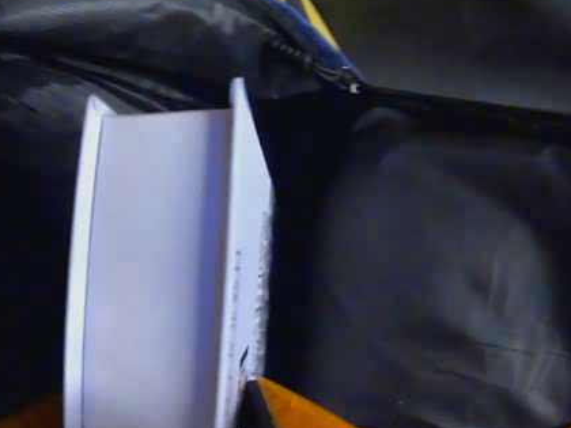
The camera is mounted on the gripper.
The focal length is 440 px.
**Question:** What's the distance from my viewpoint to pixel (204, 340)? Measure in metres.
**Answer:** 0.086 metres

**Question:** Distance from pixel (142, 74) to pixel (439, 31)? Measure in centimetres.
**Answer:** 47.0 centimetres

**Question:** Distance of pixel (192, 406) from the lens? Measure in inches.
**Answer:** 3.3 inches

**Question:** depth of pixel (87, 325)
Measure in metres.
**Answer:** 0.082 metres

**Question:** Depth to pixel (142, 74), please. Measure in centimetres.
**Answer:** 15.8 centimetres

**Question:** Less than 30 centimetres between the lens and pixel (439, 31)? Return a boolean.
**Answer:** false

